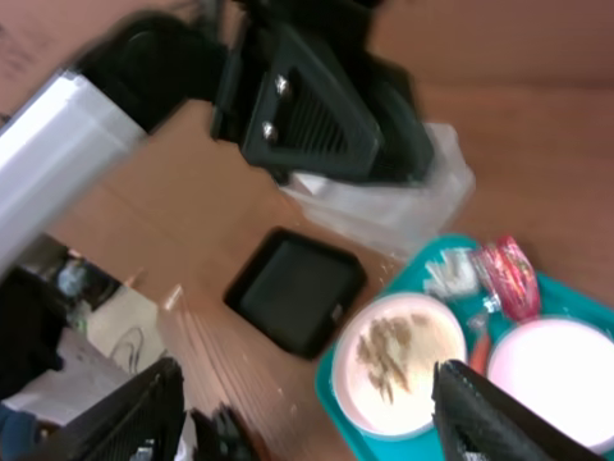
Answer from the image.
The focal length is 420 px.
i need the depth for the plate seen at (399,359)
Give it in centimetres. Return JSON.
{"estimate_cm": 53.1}
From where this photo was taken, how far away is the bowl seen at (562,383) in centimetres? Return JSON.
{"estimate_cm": 39.8}
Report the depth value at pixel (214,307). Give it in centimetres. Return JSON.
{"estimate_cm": 88.9}
